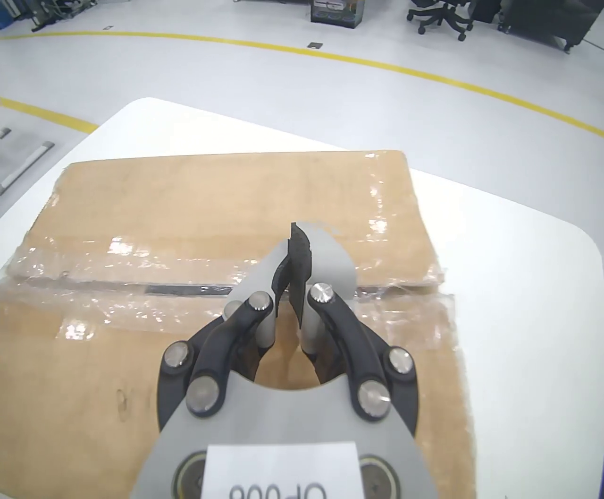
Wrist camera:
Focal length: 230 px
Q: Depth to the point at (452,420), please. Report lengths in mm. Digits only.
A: 101
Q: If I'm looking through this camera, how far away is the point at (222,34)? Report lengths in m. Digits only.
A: 2.077
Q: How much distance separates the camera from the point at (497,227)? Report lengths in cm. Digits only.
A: 32.9
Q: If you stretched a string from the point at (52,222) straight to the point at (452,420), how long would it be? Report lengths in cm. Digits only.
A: 29.2
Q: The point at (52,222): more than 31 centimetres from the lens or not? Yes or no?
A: no
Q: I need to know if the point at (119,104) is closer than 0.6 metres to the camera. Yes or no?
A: no
